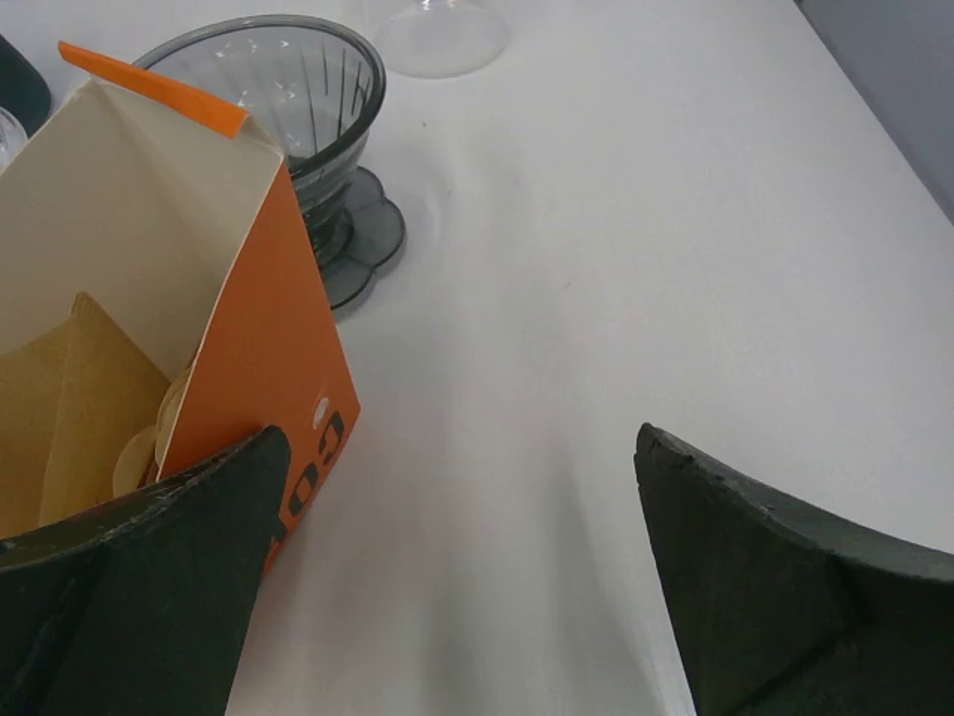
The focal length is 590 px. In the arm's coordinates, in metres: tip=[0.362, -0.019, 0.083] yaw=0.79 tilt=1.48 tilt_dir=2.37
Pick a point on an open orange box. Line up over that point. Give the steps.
Open orange box: at (254, 343)
Where the gripper would land: (476, 531)
Offset right in the picture ≈ -0.044 m
Offset up in the picture ≈ 0.007 m
Picture right, in the arm's axes = (cos(yaw), sin(yaw)) = (cos(0.79), sin(0.79)) = (0.704, 0.710)
Picture up, in the arm's axes = (-sin(yaw), cos(yaw)) = (-0.710, 0.704)
Move = offset right × picture right + offset up × picture up = -0.044 × (0.704, 0.710) + 0.007 × (-0.710, 0.704) = (-0.036, -0.026) m
New position = tip + move = (0.362, -0.019) + (-0.036, -0.026) = (0.326, -0.045) m
Length of the move = √((-0.036)² + (-0.026)²) = 0.044 m
Lined up before moving (within 0.02 m)? 0.044 ≥ 0.02, so no
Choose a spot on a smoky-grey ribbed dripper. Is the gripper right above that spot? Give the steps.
Smoky-grey ribbed dripper: at (283, 75)
Where the gripper would land: (476, 531)
Offset right in the picture ≈ -0.078 m
Offset up in the picture ≈ 0.170 m
Picture right, in the arm's axes = (cos(yaw), sin(yaw)) = (cos(0.79), sin(0.79)) = (0.704, 0.710)
Picture up, in the arm's axes = (-sin(yaw), cos(yaw)) = (-0.710, 0.704)
Move = offset right × picture right + offset up × picture up = -0.078 × (0.704, 0.710) + 0.170 × (-0.710, 0.704) = (-0.176, 0.064) m
New position = tip + move = (0.362, -0.019) + (-0.176, 0.064) = (0.186, 0.045) m
Length of the move = √((-0.176)² + 0.064²) = 0.187 m
Lined up (within 0.02 m)? 0.187 ≥ 0.02, so no
